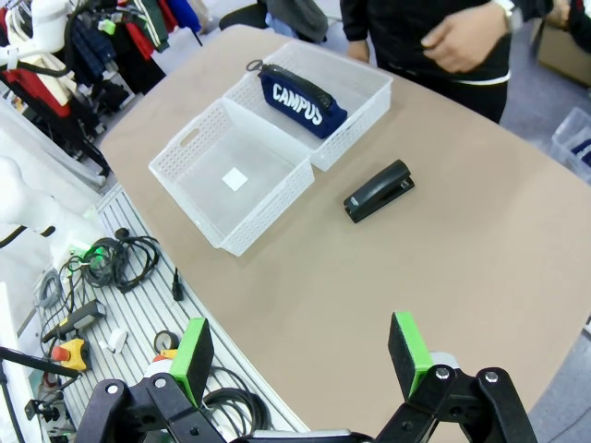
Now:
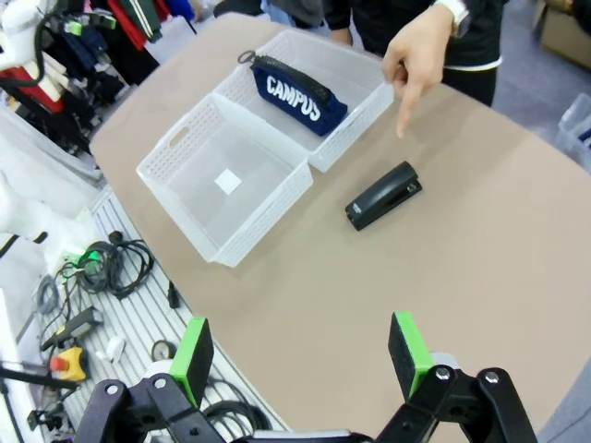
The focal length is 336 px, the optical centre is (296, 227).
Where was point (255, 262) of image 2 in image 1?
[259, 252]
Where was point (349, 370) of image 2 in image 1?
[346, 351]
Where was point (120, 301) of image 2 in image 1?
[124, 294]
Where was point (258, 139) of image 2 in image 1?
[263, 141]
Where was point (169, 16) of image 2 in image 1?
[176, 27]
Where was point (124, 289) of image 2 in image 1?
[128, 283]
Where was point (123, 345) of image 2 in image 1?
[125, 337]
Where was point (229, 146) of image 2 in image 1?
[236, 147]
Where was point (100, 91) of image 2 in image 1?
[105, 99]
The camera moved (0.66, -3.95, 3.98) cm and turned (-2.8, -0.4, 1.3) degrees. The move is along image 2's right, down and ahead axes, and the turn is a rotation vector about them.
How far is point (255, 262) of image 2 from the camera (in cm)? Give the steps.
In image 1: (259, 252)
Lens distortion: small
Corrected for the turn = (259, 252) rotated by (2.8, 0.4, -1.3) degrees = (262, 236)
Shift in y = 236 - 262 = -26 px
Pixels from centre = 236 - 227 = 9 px
Depth = (focal length × move down - pixels from centre × move ahead) / shift = (336 × (-3.95) - 9 × 3.98) / (-26) = (-1327.2 - 35.82) / (-26) = -1363.02 / (-26) = 52.4 cm
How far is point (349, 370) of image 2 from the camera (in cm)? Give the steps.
In image 1: (346, 351)
Lens distortion: too large to triangulate
Depth by eye ≈ 41.6 cm
